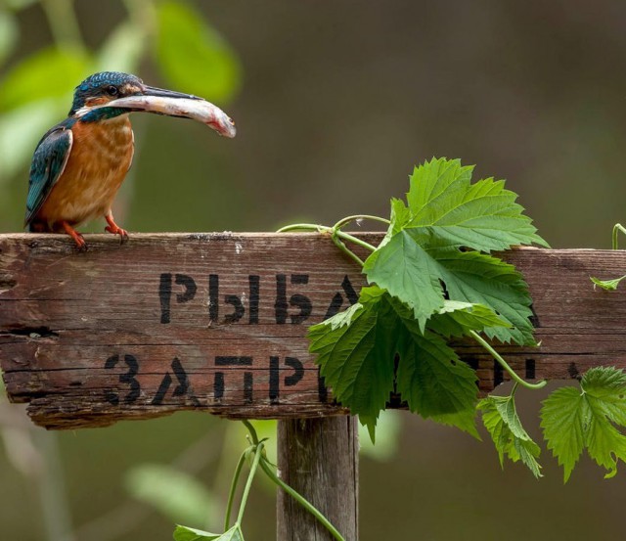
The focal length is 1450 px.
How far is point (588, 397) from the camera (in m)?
0.830
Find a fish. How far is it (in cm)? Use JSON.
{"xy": [176, 110], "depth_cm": 82.8}
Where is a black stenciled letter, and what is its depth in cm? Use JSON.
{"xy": [292, 299], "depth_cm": 82.5}
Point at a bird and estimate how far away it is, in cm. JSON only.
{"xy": [93, 154], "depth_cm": 91.7}
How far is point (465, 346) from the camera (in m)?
0.836
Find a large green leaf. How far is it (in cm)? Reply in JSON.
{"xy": [404, 345], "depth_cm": 80.2}
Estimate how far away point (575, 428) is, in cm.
82.9
